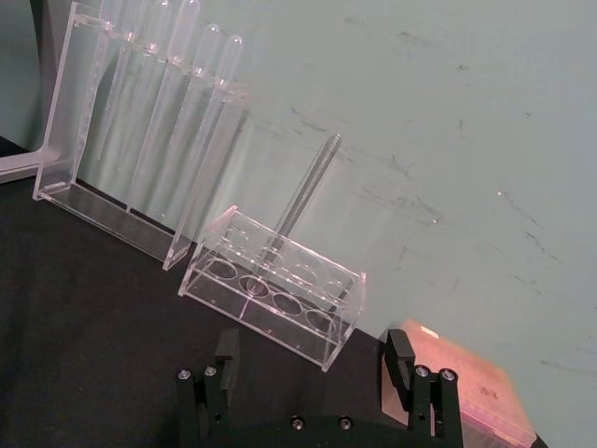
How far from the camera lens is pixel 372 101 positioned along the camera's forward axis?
1.109ft

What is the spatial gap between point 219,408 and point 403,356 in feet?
0.242

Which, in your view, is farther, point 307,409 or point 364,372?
point 364,372

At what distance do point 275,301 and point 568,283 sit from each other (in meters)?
0.289

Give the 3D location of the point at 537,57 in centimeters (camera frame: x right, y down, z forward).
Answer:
(20.0, -13.8, 30.1)

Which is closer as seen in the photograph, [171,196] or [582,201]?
[582,201]

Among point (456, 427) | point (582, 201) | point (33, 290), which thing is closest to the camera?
point (456, 427)

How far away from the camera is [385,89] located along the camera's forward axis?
33.3cm

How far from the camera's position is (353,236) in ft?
1.262

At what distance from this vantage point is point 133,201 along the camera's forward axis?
16.53 inches

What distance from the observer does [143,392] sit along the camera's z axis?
0.781ft

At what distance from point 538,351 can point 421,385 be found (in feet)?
1.099

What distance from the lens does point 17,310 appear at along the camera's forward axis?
0.809 feet

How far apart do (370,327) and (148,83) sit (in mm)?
350

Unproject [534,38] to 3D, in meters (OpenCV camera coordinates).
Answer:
(0.194, -0.152, 0.298)

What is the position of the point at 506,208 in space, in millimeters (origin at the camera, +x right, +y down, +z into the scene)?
(199, -15, 344)

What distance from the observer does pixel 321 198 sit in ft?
1.242

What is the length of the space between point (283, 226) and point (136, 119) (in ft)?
0.626

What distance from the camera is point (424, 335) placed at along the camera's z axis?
364 millimetres

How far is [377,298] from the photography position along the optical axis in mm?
402

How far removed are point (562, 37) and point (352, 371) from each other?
33.8cm

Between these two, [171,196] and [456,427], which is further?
[171,196]

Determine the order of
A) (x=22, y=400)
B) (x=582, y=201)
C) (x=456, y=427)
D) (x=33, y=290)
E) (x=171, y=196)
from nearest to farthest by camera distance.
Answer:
(x=456, y=427)
(x=22, y=400)
(x=33, y=290)
(x=582, y=201)
(x=171, y=196)
